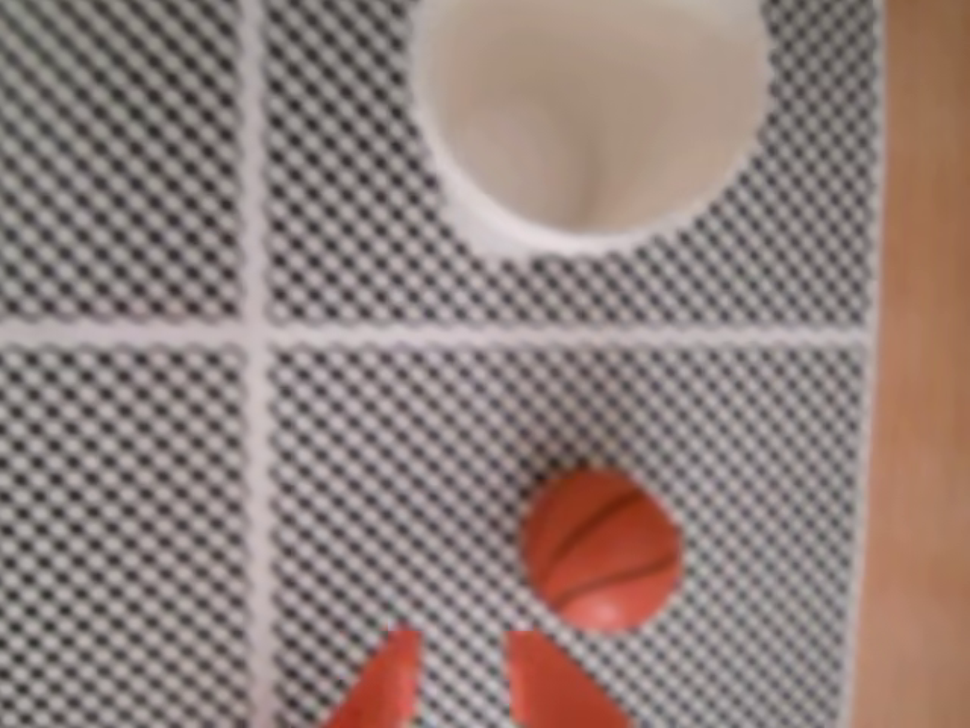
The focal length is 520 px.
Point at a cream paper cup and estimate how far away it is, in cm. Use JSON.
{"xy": [591, 114], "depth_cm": 15.6}
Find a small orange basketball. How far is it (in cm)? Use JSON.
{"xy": [602, 548], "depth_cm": 18.7}
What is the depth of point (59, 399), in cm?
20.4
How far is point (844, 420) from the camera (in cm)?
25.5
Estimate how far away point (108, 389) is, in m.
0.205
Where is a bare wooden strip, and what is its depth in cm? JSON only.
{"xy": [925, 366], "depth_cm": 26.1}
